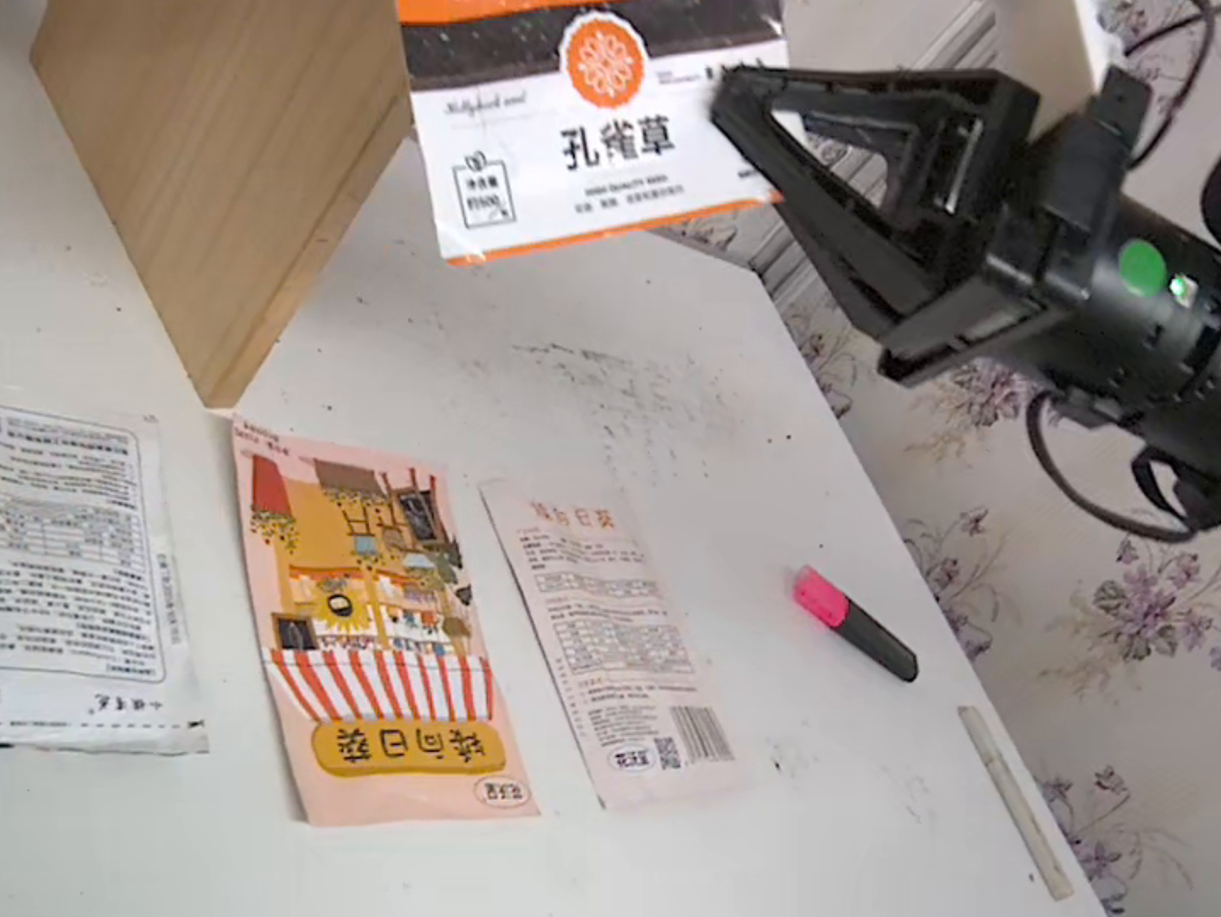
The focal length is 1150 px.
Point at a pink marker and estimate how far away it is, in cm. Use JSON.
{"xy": [818, 596], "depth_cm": 72.5}
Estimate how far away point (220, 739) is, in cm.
40.8
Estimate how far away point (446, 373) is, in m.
0.618
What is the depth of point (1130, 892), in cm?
84.5
